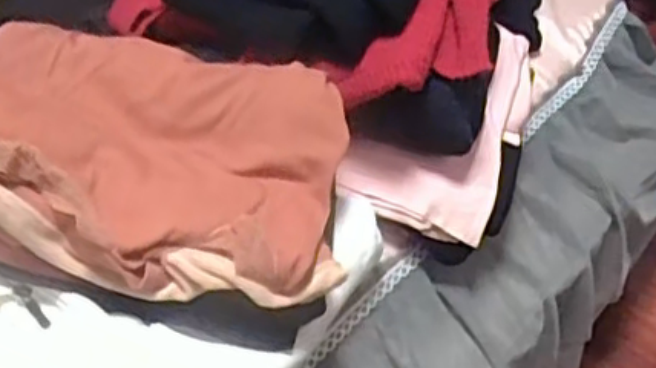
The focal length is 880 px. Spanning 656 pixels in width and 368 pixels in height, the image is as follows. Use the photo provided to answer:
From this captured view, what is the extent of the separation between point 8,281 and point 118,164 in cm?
10.8

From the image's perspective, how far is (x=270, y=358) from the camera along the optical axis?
2.096 ft

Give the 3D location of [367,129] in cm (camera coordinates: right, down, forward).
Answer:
(3.3, -4.6, 73.4)

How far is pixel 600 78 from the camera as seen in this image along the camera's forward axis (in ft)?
3.21

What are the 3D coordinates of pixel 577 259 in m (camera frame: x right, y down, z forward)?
(0.255, 0.077, 0.898)

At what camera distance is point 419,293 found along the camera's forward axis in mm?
790

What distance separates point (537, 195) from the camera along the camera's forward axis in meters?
0.88

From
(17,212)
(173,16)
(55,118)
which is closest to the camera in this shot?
(17,212)

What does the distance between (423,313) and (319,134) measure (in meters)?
0.23

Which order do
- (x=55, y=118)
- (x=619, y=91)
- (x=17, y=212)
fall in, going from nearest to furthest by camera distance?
(x=17, y=212) → (x=55, y=118) → (x=619, y=91)

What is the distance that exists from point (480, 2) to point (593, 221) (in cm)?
32.1

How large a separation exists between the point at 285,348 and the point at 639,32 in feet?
2.15

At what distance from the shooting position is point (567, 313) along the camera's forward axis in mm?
921

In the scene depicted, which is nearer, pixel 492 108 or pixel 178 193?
pixel 178 193

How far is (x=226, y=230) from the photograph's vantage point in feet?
1.96

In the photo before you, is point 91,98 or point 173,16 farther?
point 173,16

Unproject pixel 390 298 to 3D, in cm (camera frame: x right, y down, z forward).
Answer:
(5.4, 9.9, 77.0)

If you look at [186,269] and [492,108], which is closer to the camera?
[186,269]

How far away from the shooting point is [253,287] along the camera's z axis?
59.2 centimetres

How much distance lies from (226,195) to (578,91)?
482 mm

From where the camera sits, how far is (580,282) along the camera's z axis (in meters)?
0.91

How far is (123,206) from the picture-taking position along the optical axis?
0.60 metres

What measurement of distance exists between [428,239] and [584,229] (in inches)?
9.58
